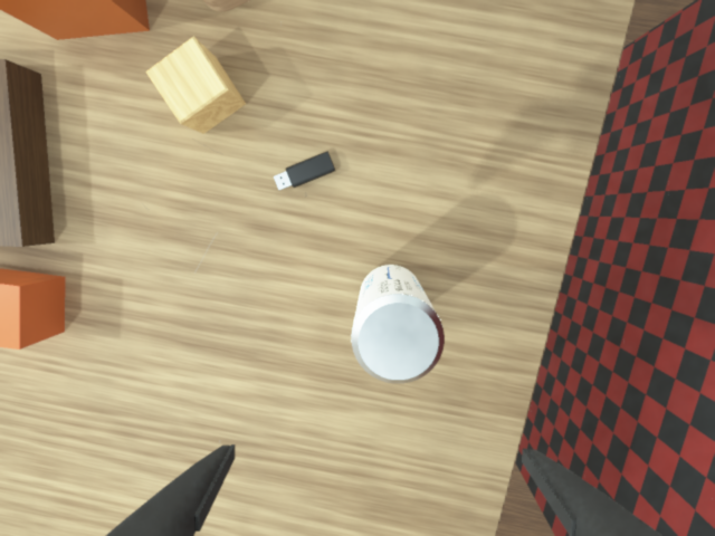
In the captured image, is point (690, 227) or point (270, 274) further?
point (690, 227)

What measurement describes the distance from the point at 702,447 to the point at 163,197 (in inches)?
22.04

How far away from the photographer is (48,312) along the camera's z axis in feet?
1.190

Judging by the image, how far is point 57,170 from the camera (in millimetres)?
364

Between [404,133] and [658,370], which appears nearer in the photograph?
[404,133]

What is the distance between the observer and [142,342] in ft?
1.256

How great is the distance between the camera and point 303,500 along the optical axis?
397mm

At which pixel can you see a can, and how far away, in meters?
[396,327], 0.232 meters

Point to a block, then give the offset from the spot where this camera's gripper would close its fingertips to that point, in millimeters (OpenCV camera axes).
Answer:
(196,86), offset (-127, -201, 155)

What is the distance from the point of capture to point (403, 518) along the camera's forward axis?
1.296ft

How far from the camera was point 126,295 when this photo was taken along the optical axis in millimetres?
377

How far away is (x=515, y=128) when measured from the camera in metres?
0.341

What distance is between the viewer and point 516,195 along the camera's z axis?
0.349 meters

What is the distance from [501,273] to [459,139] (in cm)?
11.9

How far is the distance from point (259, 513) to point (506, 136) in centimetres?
41.3

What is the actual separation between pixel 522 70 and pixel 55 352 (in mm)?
482

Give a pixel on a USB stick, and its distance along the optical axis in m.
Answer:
(305, 171), 0.345 m

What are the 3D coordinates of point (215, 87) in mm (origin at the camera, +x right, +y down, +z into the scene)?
(-105, -133, 305)

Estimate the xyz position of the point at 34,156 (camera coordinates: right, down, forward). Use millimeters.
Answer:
(-271, -93, 348)

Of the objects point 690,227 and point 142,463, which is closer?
point 142,463
